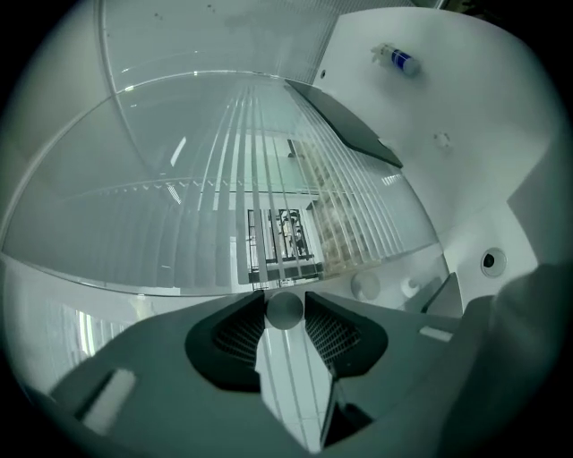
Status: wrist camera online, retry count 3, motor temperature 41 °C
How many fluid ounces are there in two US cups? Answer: There are 16 US fluid ounces in two US cups.
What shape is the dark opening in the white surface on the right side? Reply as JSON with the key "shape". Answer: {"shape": "round"}
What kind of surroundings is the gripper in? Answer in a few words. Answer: A pale, glossy, curved-looking space
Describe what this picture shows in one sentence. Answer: A wide-angle view past a dark gripper shows a pale, glossy area with long parallel lines, bright reflections, and a small item with a blue band near the top right.
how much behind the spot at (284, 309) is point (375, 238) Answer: Around 9.0cm deeper.
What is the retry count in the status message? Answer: The retry count is 3.
